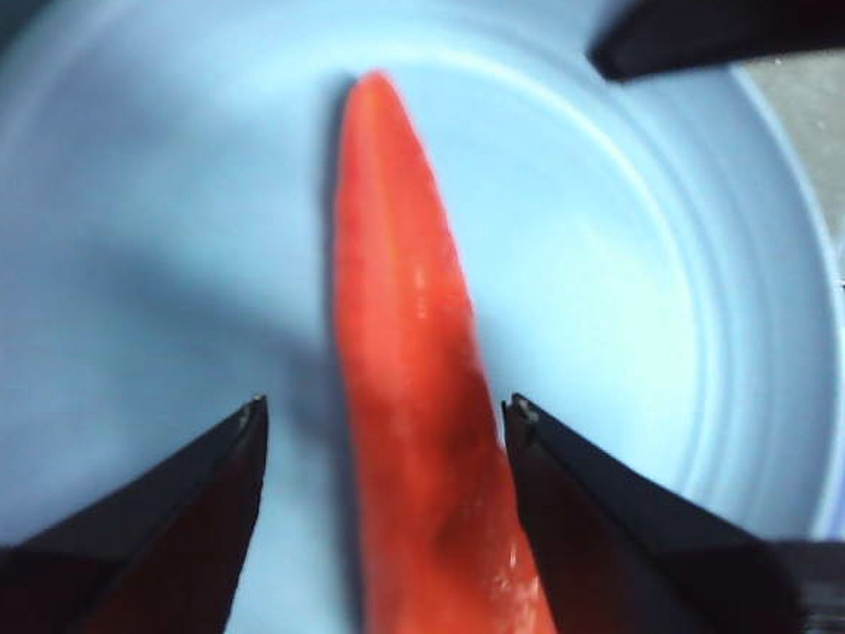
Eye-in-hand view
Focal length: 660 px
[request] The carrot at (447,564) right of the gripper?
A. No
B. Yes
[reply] B. Yes
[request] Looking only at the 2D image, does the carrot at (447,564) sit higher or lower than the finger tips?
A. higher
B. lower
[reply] B. lower
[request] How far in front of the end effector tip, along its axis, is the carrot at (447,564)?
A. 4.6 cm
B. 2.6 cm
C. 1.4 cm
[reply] C. 1.4 cm
